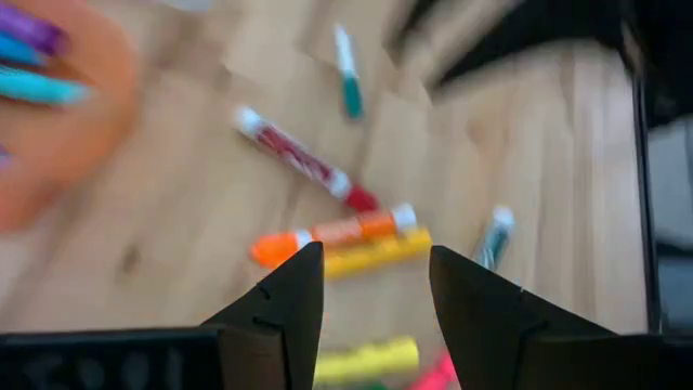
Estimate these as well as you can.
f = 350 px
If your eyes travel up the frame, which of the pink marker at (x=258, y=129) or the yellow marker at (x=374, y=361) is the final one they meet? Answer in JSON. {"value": "the pink marker"}
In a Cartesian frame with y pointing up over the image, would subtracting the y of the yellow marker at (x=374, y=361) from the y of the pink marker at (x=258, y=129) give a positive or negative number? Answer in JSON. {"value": "positive"}
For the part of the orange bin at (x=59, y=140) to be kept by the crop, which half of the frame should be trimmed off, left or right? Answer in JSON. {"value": "right"}
